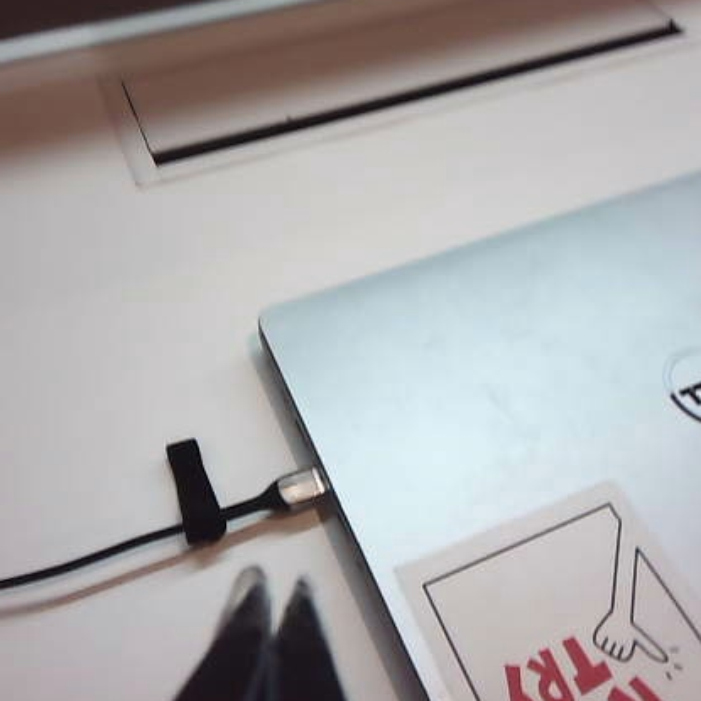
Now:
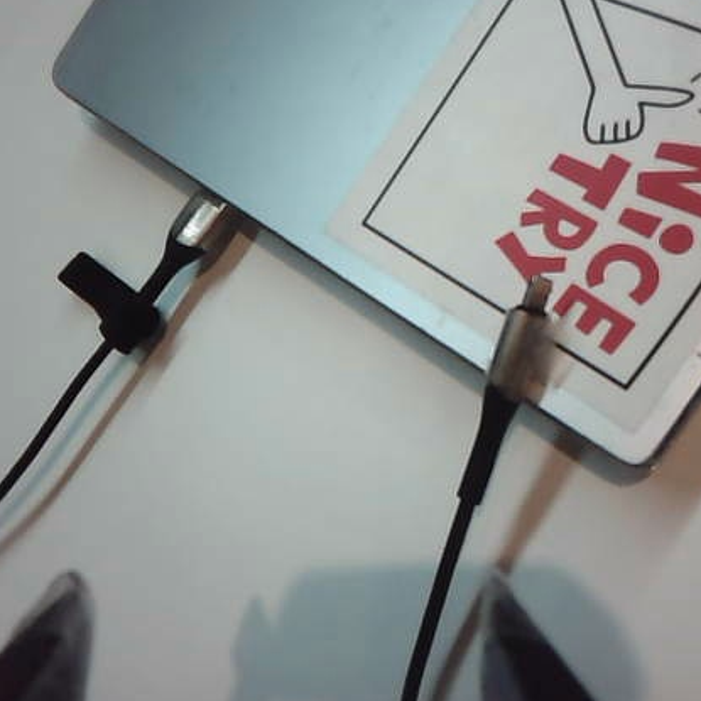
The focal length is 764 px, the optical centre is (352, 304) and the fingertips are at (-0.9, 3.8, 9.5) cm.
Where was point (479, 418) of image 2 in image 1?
out of view
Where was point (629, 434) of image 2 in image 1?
out of view
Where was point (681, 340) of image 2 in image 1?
out of view
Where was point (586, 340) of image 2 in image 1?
out of view
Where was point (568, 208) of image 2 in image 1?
[561, 677]
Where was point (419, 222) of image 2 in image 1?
[461, 613]
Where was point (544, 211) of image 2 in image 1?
[545, 668]
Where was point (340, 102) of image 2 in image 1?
[448, 490]
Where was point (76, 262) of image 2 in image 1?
[186, 444]
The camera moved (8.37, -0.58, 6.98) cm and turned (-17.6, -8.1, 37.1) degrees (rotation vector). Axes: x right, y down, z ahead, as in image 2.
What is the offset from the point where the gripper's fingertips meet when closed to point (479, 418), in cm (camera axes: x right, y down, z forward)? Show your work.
Match in image 1: out of view, so can't triangulate
Estimated depth ≈ 19.1 cm
Right of the camera = (x - centre x) * depth / focal length = (479 - 352) * 19.1 / 764 = 3.2 cm
Down from the camera = (y - centre y) * depth / focal length = (418 - 304) * 19.1 / 764 = 2.9 cm
From the fingertips = (right, down, depth) - fingertips = (3.2, 2.9, 19.1) - (-0.9, 3.8, 9.5) = (4.1, -0.9, 9.6) cm
Would the fingertips close on that exact spot? no
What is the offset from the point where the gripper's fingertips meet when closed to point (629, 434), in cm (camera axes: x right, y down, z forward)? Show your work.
Match in image 1: out of view, so can't triangulate
Estimated depth ≈ 15.7 cm
Right of the camera = (x - centre x) * depth / focal length = (629 - 352) * 15.7 / 764 = 5.7 cm
Down from the camera = (y - centre y) * depth / focal length = (434 - 304) * 15.7 / 764 = 2.7 cm
From the fingertips = (right, down, depth) - fingertips = (5.7, 2.7, 15.7) - (-0.9, 3.8, 9.5) = (6.6, -1.1, 6.2) cm
Would the fingertips close on that exact spot? no
